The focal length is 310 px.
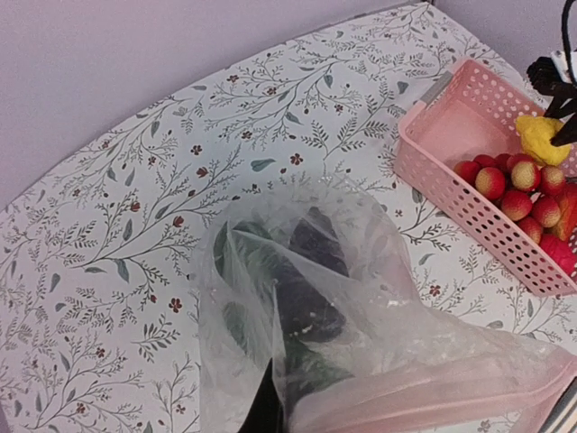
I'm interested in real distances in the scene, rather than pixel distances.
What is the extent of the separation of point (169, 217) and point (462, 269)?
372 mm

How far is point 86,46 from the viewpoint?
1.068ft

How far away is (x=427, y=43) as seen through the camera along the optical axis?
0.479 meters

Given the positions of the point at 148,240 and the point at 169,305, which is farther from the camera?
the point at 148,240

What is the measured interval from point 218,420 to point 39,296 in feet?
1.059

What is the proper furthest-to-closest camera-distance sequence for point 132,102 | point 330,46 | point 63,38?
point 330,46 → point 132,102 → point 63,38

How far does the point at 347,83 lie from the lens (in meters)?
0.445

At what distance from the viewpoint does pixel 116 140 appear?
1.447 ft

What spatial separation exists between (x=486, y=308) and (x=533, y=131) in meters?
0.224

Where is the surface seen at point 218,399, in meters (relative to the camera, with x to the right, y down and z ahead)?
(-0.073, 0.204, 0.289)

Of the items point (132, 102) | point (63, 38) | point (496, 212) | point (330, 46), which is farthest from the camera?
point (330, 46)

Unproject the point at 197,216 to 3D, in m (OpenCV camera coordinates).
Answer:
(-0.110, 0.004, 0.377)

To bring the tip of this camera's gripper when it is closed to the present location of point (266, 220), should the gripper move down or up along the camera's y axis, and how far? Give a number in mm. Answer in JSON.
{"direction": "up", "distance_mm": 42}

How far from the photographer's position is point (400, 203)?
36.2cm

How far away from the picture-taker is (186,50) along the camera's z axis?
432mm

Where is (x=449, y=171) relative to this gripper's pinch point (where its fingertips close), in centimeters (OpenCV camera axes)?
(16.7, -9.3, 18.8)

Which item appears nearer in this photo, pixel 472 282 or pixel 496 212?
pixel 496 212

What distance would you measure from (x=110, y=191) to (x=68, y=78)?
0.187m

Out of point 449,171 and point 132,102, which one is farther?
point 132,102

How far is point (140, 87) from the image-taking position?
438mm

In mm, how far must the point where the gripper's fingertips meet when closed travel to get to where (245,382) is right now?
243

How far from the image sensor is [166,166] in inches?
16.16

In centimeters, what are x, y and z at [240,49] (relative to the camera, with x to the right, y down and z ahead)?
(-8.0, -28.8, 48.6)

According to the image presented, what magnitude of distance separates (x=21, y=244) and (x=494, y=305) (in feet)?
2.316

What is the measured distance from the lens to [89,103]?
402 millimetres

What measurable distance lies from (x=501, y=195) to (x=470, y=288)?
0.116 meters

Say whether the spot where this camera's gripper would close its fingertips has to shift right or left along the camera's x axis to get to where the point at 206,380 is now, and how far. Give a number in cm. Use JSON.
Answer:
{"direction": "left", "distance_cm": 8.8}
